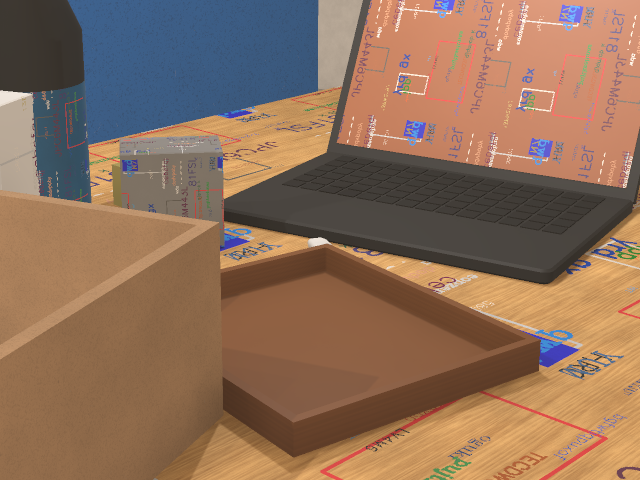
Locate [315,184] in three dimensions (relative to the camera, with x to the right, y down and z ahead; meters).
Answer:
(-0.004, -0.050, 1.157)

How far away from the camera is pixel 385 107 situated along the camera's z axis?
1245 mm

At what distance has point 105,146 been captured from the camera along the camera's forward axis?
132.3cm

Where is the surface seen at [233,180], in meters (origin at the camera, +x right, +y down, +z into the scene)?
(-0.081, -0.056, 1.212)

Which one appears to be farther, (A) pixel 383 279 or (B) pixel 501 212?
(B) pixel 501 212

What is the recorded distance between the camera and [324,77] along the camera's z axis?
188.99 inches

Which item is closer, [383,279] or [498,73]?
[383,279]

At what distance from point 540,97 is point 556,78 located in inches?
0.87

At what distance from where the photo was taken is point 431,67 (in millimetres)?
1231

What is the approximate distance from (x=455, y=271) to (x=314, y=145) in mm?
382

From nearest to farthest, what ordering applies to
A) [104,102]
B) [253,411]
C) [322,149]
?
[253,411], [322,149], [104,102]

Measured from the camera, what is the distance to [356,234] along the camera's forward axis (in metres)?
1.033

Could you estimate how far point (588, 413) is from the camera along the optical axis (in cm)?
76.4

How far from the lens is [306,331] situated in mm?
869

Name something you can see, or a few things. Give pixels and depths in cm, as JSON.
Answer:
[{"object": "tray", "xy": [350, 347], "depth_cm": 84.5}]

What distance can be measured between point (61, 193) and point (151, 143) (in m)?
0.128

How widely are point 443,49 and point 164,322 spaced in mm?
629

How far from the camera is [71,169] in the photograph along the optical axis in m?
0.919
